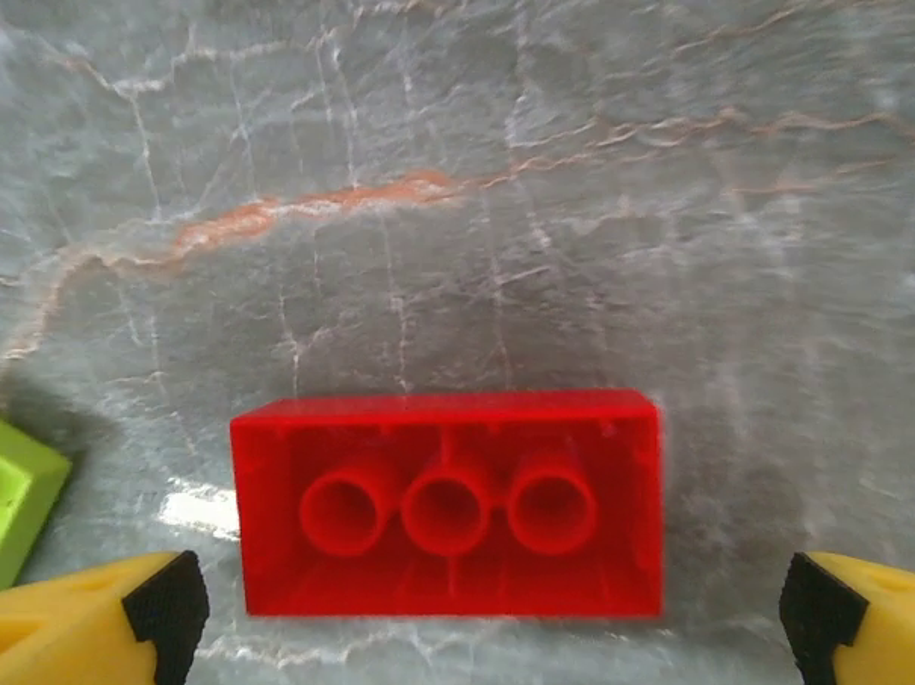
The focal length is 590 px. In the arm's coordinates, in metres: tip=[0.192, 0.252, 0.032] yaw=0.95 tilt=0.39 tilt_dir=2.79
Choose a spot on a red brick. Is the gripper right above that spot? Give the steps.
Red brick: pixel (448, 502)
Going straight down, the gripper lands at: (492, 580)
Error right in the picture: about -0.007 m
Error up in the picture: about 0.012 m
Picture right, in the arm's axes = (cos(yaw), sin(yaw)) = (cos(0.95), sin(0.95)) = (0.582, 0.813)
Picture up, in the arm's axes = (-sin(yaw), cos(yaw)) = (-0.813, 0.582)
Move = error right * picture right + error up * picture up = -0.007 * (0.582, 0.813) + 0.012 * (-0.813, 0.582) = (-0.014, 0.001) m
New position = tip + move = (0.192, 0.252) + (-0.014, 0.001) = (0.178, 0.253) m
Length of the move = sqrt((-0.014)^2 + 0.001^2) = 0.014 m
Lined up (within 0.02 m)? 0.014 < 0.02, so yes
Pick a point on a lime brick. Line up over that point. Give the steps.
Lime brick: pixel (27, 493)
Going straight down, the gripper lands at: (492, 580)
Error right in the picture: about -0.083 m
Error up in the picture: about 0.011 m
Picture right, in the arm's axes = (cos(yaw), sin(yaw)) = (cos(0.95), sin(0.95)) = (0.582, 0.813)
Picture up, in the arm's axes = (-sin(yaw), cos(yaw)) = (-0.813, 0.582)
Move = error right * picture right + error up * picture up = -0.083 * (0.582, 0.813) + 0.011 * (-0.813, 0.582) = (-0.057, -0.061) m
New position = tip + move = (0.192, 0.252) + (-0.057, -0.061) = (0.135, 0.191) m
Length of the move = sqrt((-0.057)^2 + (-0.061)^2) = 0.083 m
Lined up to begin with (within 0.02 m)? 0.083 >= 0.02, so no
